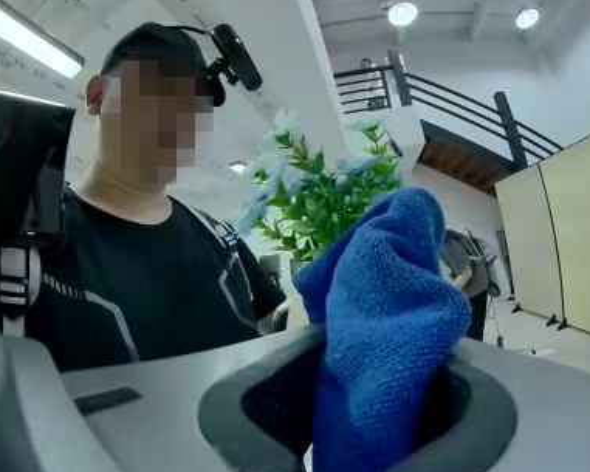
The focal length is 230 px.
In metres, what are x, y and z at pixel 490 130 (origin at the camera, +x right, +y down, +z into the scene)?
(2.785, -1.550, 2.417)

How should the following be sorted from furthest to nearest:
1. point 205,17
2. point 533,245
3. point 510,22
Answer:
point 510,22 → point 533,245 → point 205,17

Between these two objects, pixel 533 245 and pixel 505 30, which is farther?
pixel 505 30

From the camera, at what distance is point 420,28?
11.994 ft

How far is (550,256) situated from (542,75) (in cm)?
516.0

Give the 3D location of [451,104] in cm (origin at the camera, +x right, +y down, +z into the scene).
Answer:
(223.4, -198.1, 261.3)

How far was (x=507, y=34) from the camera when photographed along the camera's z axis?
2957 mm

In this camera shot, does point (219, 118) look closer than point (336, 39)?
Yes

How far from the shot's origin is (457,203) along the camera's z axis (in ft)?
12.01

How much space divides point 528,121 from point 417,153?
315.7 cm

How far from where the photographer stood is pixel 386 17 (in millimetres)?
3584

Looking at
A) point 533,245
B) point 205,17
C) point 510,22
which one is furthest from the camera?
point 510,22

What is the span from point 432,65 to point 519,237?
422.0 centimetres

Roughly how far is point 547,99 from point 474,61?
78.15 inches

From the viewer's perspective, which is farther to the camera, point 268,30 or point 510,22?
point 510,22

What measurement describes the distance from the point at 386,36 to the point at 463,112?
3.09 m

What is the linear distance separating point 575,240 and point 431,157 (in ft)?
9.17

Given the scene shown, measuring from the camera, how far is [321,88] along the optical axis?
1.63m

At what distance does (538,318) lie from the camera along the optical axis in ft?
5.76

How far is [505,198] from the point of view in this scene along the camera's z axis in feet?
7.11

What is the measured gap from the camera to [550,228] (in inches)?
58.11

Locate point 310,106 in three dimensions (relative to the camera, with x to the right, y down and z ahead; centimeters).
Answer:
(8.9, -111.5, 185.4)

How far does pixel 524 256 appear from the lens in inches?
77.47
